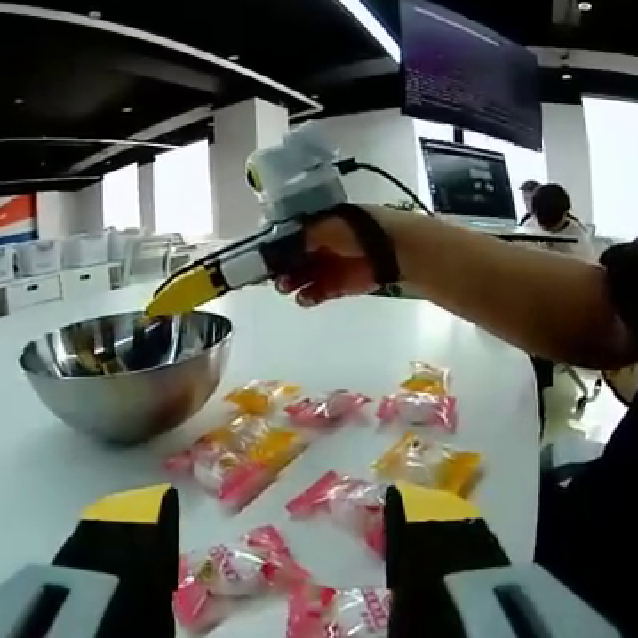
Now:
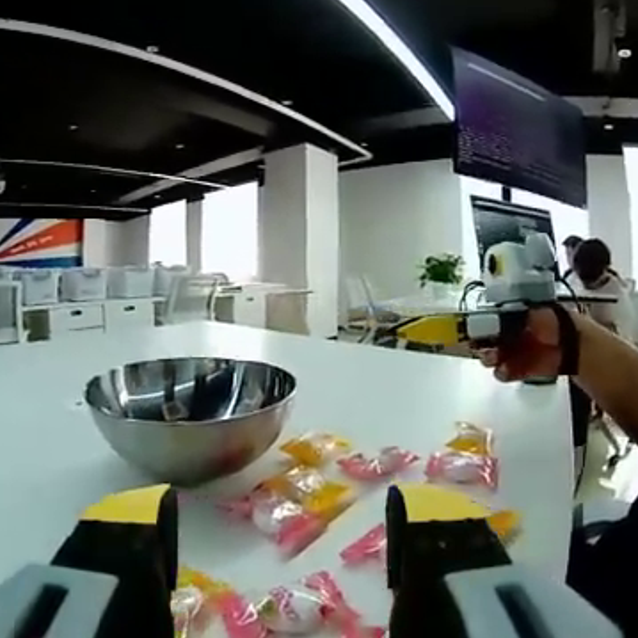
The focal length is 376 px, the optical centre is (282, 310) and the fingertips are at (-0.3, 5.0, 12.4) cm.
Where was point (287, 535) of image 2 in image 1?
[230, 489]
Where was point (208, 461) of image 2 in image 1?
[148, 414]
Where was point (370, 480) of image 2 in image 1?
[319, 427]
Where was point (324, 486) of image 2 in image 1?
[269, 434]
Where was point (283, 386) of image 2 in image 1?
[220, 330]
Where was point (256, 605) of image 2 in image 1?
[195, 566]
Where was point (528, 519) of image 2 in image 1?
[491, 462]
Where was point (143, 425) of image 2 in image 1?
[81, 382]
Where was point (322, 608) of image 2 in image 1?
[264, 567]
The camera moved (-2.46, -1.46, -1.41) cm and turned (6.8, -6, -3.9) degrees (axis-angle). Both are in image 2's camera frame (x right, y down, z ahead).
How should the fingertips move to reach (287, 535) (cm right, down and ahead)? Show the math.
In image 1: (230, 489)
Lens distortion: too large to triangulate
Estimated depth ≈ 22.9 cm
Right of the camera ≈ 0.3 cm
Down from the camera ≈ 15.7 cm
Offset = (right, down, depth) - fingertips = (0.3, 15.7, 22.9) - (-0.3, 5.0, 12.4) = (0.6, 10.7, 10.5) cm
Is that point where the fingertips would close? no
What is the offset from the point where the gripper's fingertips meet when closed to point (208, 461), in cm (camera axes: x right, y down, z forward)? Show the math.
In image 1: (148, 414)
Lens distortion: too large to triangulate
Estimated depth ≈ 26.6 cm
Right of the camera ≈ -5.6 cm
Down from the camera ≈ 11.5 cm
Offset = (right, down, depth) - fingertips = (-5.6, 11.5, 26.6) - (-0.3, 5.0, 12.4) = (-5.3, 6.5, 14.2) cm
Is that point where the fingertips would close? no
